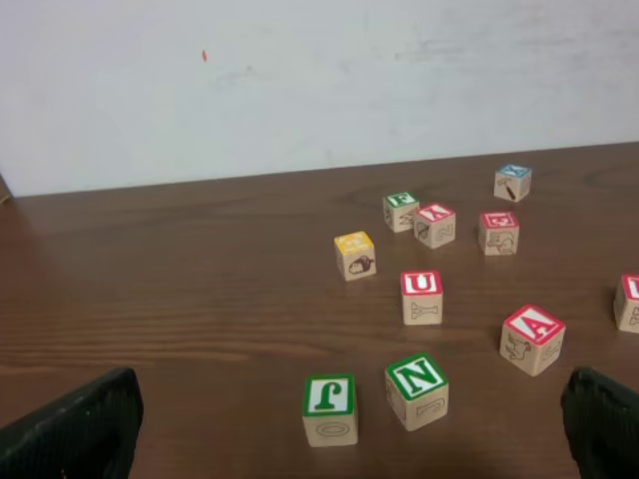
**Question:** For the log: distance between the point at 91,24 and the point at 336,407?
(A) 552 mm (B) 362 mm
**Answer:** (A) 552 mm

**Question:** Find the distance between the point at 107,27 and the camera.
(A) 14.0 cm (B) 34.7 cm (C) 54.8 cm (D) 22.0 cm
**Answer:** (C) 54.8 cm

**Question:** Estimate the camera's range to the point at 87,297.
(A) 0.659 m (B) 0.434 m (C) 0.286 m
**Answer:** (B) 0.434 m

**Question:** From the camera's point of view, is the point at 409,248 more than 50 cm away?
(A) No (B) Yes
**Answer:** (A) No

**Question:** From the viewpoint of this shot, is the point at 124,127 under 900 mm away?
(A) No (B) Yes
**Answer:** (B) Yes

